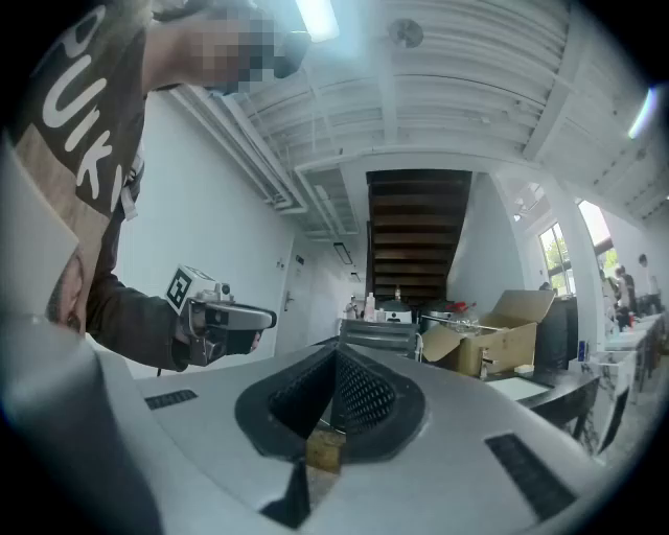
Input: Out of the dark wooden staircase near (419,235) and point (435,198), which one is the farther away? Reply in plain English.
Output: The farther one is the dark wooden staircase near (419,235).
Input: Out of point (297,292) and point (228,278), which one is the farther away? Reply in plain English.
Output: The farther one is point (297,292).
Input: Out of point (271,303) and point (431,289), which one is the farther away? Reply in plain English.
Output: The farther one is point (431,289).
Input: Out of point (325,228) and point (292,345), which one is the farther away? Reply in plain English.
Output: The farther one is point (325,228).
Input: Checking: how far is the dark wooden staircase near (419,235) from point (431,289)? Reply in plain English.
Output: They're about 1.19 m apart.
Input: Please give distance of point (292,345) from point (325,228). Reply in plain English.
Output: Best guess: 2.25 m.
Input: Taking depth into account, what's the distance between point (297,292) and point (435,198)? Reply in plain English.
Output: Somewhere around 2.63 m.
